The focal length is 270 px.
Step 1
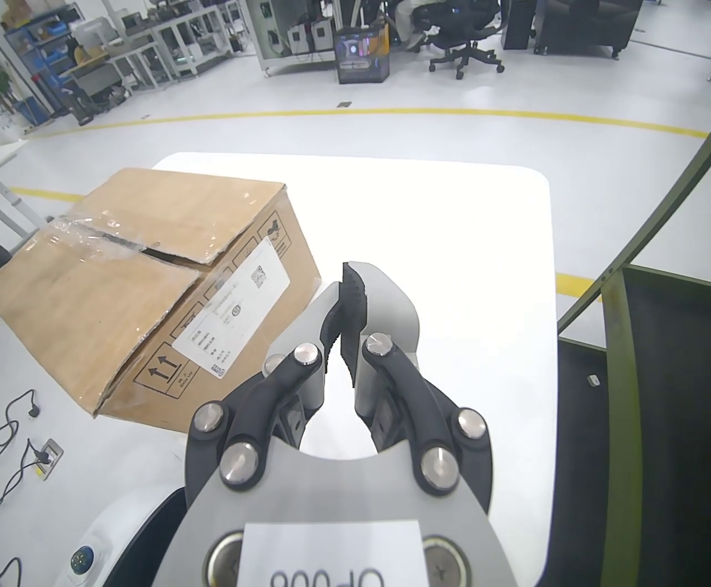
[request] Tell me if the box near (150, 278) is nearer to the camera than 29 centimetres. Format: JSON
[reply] {"value": true}
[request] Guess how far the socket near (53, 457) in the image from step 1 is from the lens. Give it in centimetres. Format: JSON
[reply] {"value_cm": 89.2}
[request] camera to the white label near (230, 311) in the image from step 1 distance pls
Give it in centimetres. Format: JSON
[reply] {"value_cm": 25.4}
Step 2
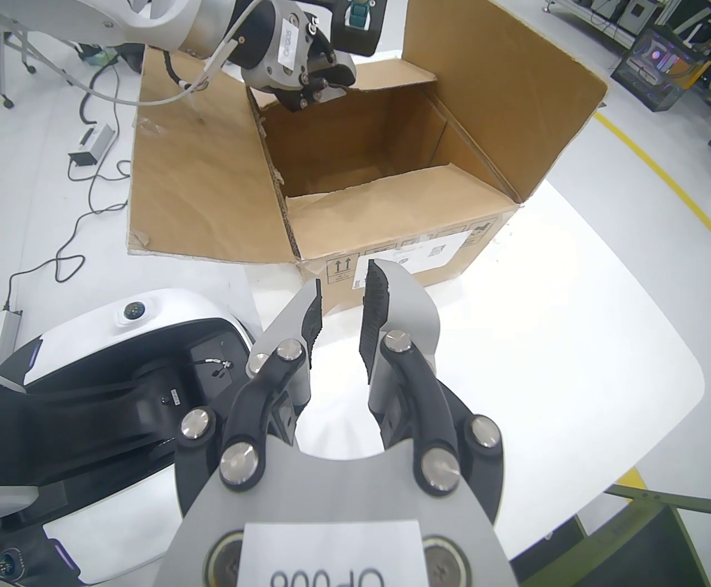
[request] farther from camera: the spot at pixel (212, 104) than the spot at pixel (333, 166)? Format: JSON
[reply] {"value": false}
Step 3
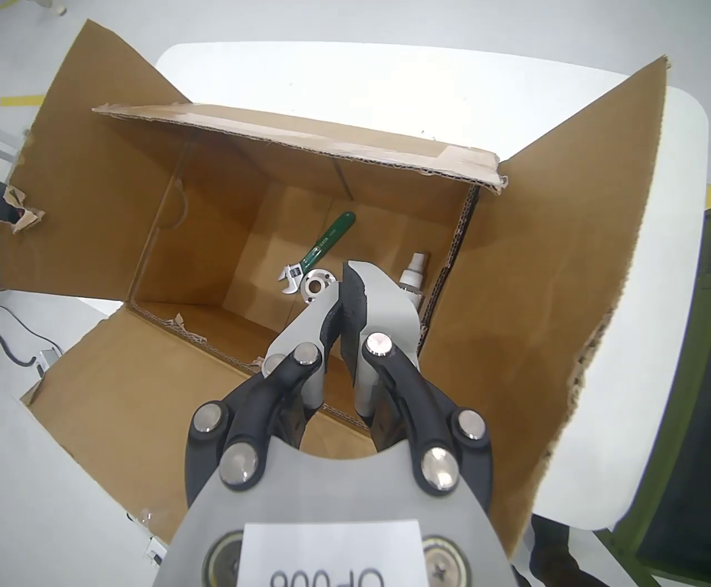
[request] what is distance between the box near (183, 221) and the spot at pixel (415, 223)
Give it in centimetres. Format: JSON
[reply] {"value_cm": 29.5}
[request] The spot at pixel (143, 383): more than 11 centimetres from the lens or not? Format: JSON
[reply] {"value": true}
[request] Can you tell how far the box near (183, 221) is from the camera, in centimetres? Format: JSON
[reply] {"value_cm": 31.3}
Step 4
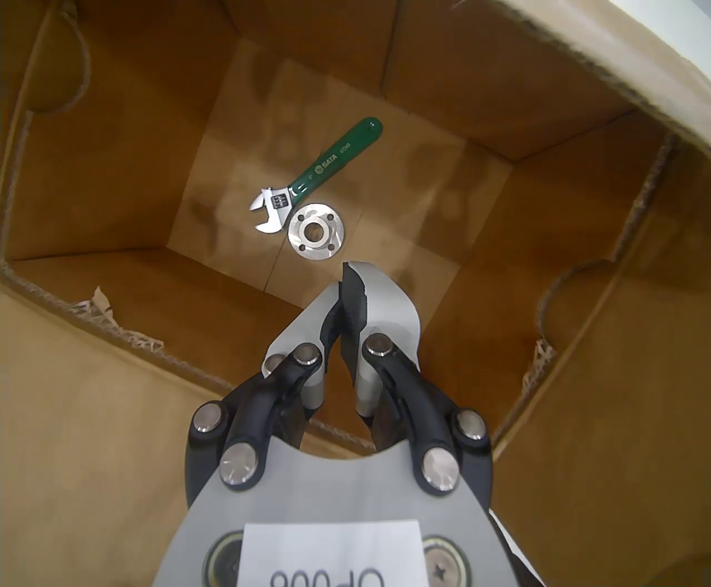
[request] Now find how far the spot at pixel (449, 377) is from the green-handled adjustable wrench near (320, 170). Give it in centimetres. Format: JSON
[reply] {"value_cm": 22.1}
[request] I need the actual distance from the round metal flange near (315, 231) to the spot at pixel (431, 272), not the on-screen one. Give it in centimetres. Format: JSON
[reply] {"value_cm": 12.8}
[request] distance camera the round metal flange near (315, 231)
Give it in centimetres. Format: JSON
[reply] {"value_cm": 27.0}
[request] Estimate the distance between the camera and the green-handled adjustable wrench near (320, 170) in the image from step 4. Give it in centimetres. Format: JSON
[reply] {"value_cm": 25.5}
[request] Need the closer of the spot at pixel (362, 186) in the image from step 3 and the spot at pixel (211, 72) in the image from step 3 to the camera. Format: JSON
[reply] {"value": "spot at pixel (362, 186) in the image from step 3"}
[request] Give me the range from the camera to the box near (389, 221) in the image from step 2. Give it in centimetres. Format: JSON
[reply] {"value_cm": 24.9}
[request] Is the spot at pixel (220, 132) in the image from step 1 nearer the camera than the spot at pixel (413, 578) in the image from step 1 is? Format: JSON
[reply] {"value": false}
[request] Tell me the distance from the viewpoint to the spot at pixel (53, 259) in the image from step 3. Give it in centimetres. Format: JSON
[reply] {"value_cm": 20.9}
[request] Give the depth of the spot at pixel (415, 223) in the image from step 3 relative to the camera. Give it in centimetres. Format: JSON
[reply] {"value_cm": 36.9}
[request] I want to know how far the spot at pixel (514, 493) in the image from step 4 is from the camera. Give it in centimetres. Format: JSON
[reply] {"value_cm": 13.0}
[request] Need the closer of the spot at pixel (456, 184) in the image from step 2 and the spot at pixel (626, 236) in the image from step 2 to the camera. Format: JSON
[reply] {"value": "spot at pixel (456, 184) in the image from step 2"}
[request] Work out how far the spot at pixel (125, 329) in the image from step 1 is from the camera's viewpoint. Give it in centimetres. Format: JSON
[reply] {"value_cm": 19.6}
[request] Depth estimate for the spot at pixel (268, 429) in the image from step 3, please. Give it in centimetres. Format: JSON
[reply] {"value_cm": 6.8}
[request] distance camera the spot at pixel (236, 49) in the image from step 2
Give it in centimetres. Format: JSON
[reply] {"value_cm": 20.0}
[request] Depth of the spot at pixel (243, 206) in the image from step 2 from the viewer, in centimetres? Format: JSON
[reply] {"value_cm": 21.4}
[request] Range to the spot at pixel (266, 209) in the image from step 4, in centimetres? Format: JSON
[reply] {"value_cm": 27.1}
